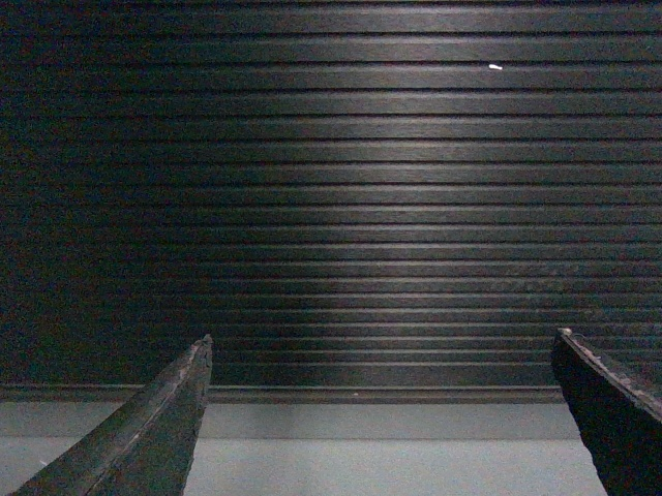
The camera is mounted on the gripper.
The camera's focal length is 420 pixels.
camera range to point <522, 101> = 0.372 m
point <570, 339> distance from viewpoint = 0.094 m
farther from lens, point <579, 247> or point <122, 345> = point <122, 345>
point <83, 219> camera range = 0.432 m
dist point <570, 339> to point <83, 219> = 0.468 m
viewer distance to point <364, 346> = 0.520 m
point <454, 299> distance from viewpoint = 0.485 m
